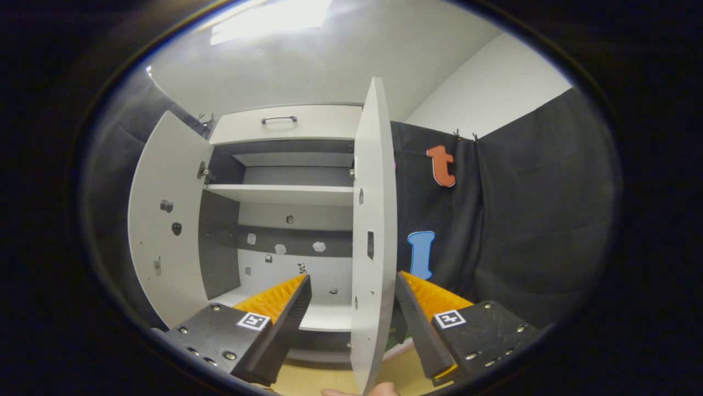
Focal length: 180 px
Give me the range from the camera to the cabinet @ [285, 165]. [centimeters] 69.9
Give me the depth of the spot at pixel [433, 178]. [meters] 0.841
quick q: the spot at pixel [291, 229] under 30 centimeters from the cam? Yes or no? No.
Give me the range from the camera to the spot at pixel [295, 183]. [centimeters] 71.3
